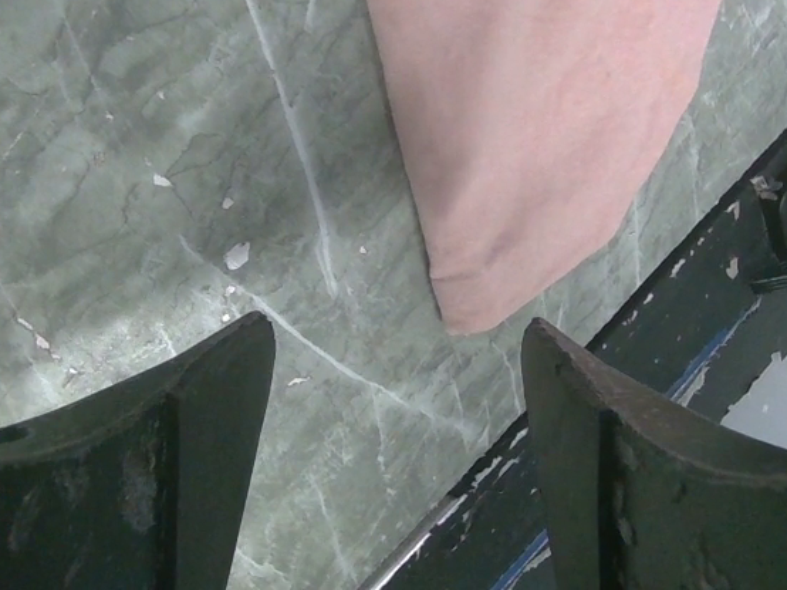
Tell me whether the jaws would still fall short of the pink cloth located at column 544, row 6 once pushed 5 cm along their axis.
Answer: Yes
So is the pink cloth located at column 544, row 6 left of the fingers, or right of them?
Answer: I'd say right.
